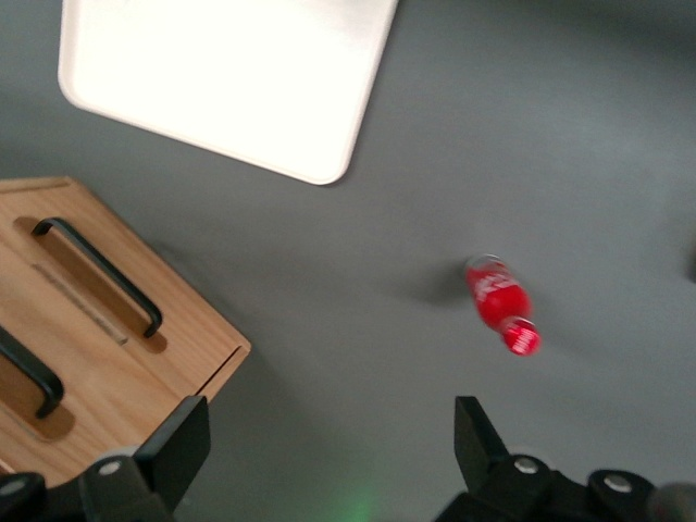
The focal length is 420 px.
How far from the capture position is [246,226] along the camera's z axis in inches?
21.86

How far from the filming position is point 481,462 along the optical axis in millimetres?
105

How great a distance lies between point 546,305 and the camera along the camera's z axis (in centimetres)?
53.2

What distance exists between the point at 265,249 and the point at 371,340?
0.623 feet

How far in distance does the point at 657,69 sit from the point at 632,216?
0.160 metres

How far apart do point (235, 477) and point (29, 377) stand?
1.489ft

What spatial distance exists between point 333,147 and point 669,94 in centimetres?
37.5

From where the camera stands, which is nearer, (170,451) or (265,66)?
(170,451)

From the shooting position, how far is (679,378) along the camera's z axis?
0.535 m

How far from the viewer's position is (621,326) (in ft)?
1.729

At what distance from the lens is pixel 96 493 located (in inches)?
3.56

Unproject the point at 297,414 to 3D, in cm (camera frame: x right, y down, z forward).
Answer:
(-8.4, 23.0, 62.7)

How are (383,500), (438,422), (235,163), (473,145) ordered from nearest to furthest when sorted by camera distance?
(473,145), (235,163), (438,422), (383,500)

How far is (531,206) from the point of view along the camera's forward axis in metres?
0.501

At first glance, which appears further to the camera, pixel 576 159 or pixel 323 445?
pixel 323 445

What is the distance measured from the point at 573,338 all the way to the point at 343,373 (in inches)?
12.25

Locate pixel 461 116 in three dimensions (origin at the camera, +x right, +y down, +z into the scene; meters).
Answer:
(0.126, -0.167, 0.484)

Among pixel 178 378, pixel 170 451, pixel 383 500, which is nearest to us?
pixel 170 451

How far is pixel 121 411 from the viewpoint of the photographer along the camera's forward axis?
37.8 centimetres

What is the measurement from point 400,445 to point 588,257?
1.212 ft

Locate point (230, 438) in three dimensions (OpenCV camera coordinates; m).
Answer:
(-0.194, 0.279, 0.656)

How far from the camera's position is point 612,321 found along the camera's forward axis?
0.526 metres
